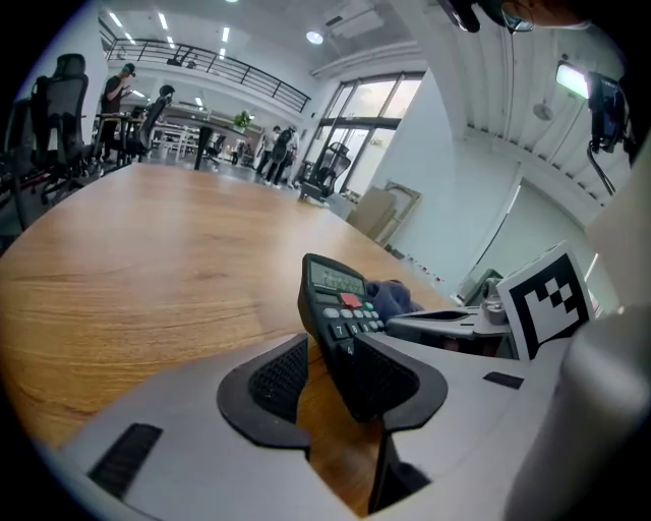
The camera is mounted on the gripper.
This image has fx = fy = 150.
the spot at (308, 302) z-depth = 0.128 metres.
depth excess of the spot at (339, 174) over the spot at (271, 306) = 2.085 metres.
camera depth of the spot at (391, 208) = 2.538 metres.
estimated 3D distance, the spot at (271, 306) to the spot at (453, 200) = 2.869 metres.
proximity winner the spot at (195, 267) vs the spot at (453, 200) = The spot at (195, 267).
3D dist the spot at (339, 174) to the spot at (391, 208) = 1.067 metres.
